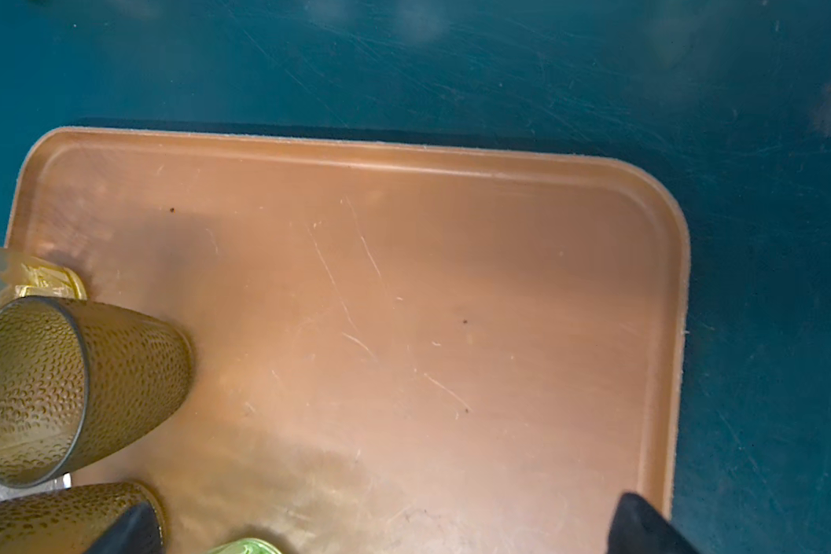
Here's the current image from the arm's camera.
To place the orange tray @ (427, 306) at the tall amber tumbler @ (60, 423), the robot would have to move it horizontally to the left in the image.
Sliding the tall amber tumbler over to the orange tray @ (427, 306) would move it in the image in this vertical direction: up.
